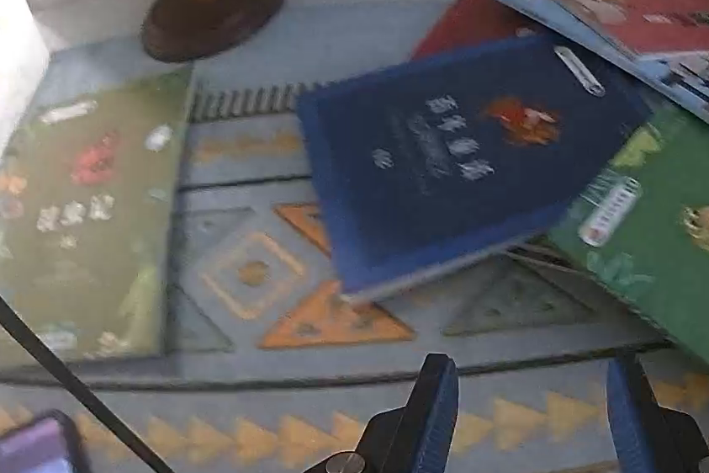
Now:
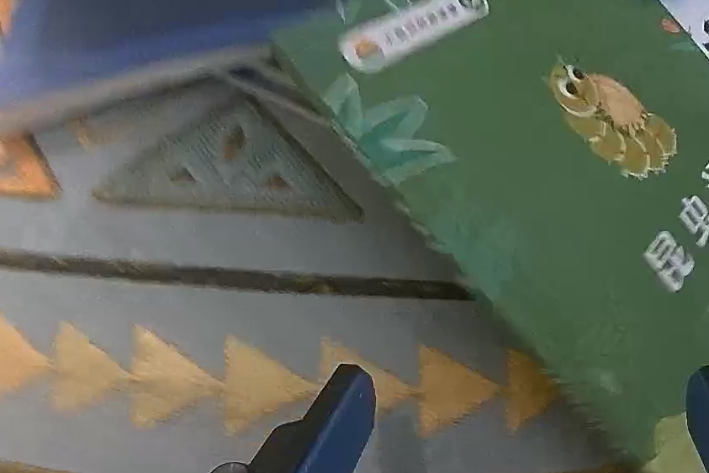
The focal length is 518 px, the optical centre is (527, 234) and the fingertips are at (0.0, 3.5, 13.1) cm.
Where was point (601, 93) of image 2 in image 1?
out of view
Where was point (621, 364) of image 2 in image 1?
out of view
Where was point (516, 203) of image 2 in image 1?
[682, 297]
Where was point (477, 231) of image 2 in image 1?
[668, 312]
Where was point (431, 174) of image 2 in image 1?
[647, 291]
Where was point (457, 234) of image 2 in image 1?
[662, 316]
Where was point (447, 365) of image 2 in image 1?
[661, 384]
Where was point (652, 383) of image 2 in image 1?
out of view
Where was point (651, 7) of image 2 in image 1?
out of view
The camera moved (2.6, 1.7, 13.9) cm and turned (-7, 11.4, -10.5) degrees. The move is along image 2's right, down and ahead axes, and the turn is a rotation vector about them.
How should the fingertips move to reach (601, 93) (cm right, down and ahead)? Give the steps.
Same point in image 1: out of view, so can't triangulate
Estimated depth: about 17.0 cm
Right of the camera: about 2.5 cm
Down from the camera: about -4.8 cm
From the fingertips = (right, down, depth) - fingertips = (2.5, -4.8, 17.0) - (0.0, 3.5, 13.1) = (2.5, -8.3, 3.9) cm
Between the fingers? no
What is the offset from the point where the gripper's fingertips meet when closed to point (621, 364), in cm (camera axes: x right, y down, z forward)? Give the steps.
Same point in image 1: out of view, so can't triangulate
Estimated depth: about 13.8 cm
Right of the camera: about 2.6 cm
Down from the camera: about 3.6 cm
From the fingertips = (right, down, depth) - fingertips = (2.6, 3.6, 13.8) - (0.0, 3.5, 13.1) = (2.6, 0.1, 0.7) cm
Between the fingers? maybe
